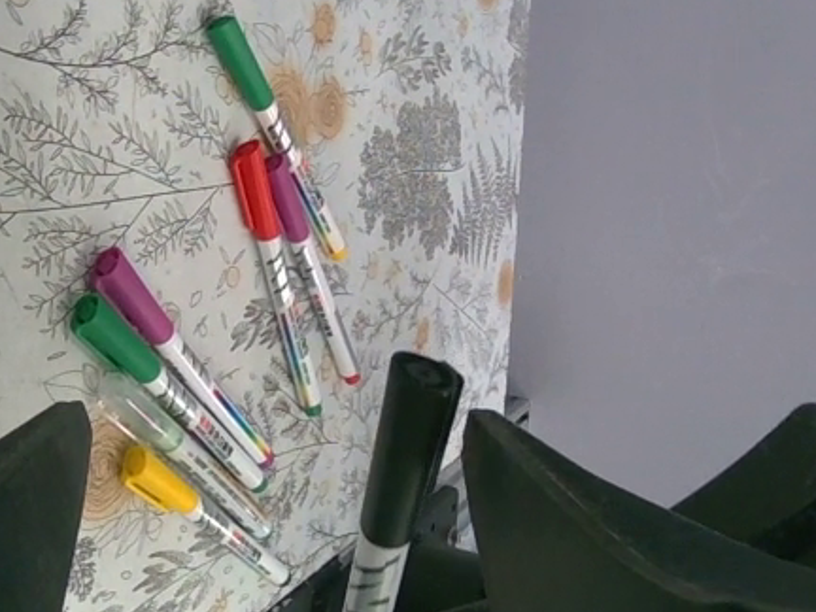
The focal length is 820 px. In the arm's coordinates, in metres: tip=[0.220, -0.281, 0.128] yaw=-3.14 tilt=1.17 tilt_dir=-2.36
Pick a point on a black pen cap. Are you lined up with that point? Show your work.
Black pen cap: at (424, 382)
Going straight down, the gripper lands at: (279, 422)
Gap right in the image ≈ 0.001 m
Gap up in the image ≈ 0.011 m
Image right, in the arm's axes = (cos(yaw), sin(yaw)) = (cos(-3.14), sin(-3.14)) = (-1.000, -0.002)
Image up, in the arm's axes = (-sin(yaw), cos(yaw)) = (0.002, -1.000)
Move = gap right × image right + gap up × image up = 0.001 × (-1.000, -0.002) + 0.011 × (0.002, -1.000) = (-0.001, -0.011) m
New position = tip + move = (0.220, -0.281) + (-0.001, -0.011) = (0.219, -0.292) m
Length of the move = √((-0.001)² + (-0.011)²) = 0.011 m
Lined up (within 0.02 m)? 0.011 < 0.02, so yes
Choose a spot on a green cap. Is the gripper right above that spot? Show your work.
Green cap: at (101, 329)
Going straight down, the gripper lands at: (279, 422)
Gap right in the image ≈ 0.071 m, ignoring height (the point only appears left of the landing spot because of the viewpoint)
Gap up in the image ≈ -0.004 m
Image right, in the arm's axes = (cos(yaw), sin(yaw)) = (cos(-3.14), sin(-3.14)) = (-1.000, -0.002)
Image up, in the arm's axes = (-sin(yaw), cos(yaw)) = (0.002, -1.000)
Move = gap right × image right + gap up × image up = 0.071 × (-1.000, -0.002) + (-0.004) × (0.002, -1.000) = (-0.071, 0.004) m
New position = tip + move = (0.220, -0.281) + (-0.071, 0.004) = (0.149, -0.277) m
Length of the move = √((-0.071)² + 0.004²) = 0.071 m
Lined up (within 0.02 m)? 0.071 ≥ 0.02, so no
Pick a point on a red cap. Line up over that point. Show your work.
Red cap: at (250, 178)
Going straight down, the gripper lands at: (279, 422)
Gap right in the image ≈ 0.159 m, ignoring height (the point only appears left of the landing spot because of the viewpoint)
Gap up in the image ≈ 0.045 m
Image right, in the arm's axes = (cos(yaw), sin(yaw)) = (cos(-3.14), sin(-3.14)) = (-1.000, -0.002)
Image up, in the arm's axes = (-sin(yaw), cos(yaw)) = (0.002, -1.000)
Move = gap right × image right + gap up × image up = 0.159 × (-1.000, -0.002) + 0.045 × (0.002, -1.000) = (-0.159, -0.045) m
New position = tip + move = (0.220, -0.281) + (-0.159, -0.045) = (0.061, -0.326) m
Length of the move = √((-0.159)² + (-0.045)²) = 0.165 m
Lined up before moving (within 0.02 m)? 0.165 ≥ 0.02, so no
